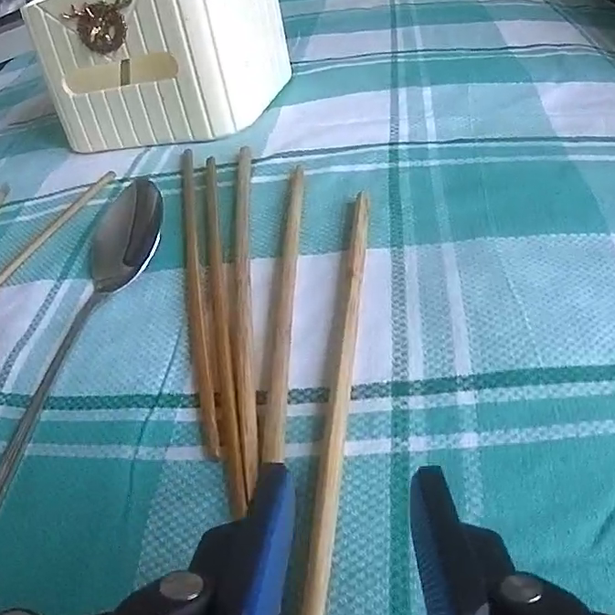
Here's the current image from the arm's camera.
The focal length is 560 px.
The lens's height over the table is 153 millimeters.
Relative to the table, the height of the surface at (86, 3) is 112 millimeters.
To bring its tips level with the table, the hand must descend 35 millimeters.
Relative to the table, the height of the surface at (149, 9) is 97 millimeters.
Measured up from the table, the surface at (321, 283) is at 0 millimeters.
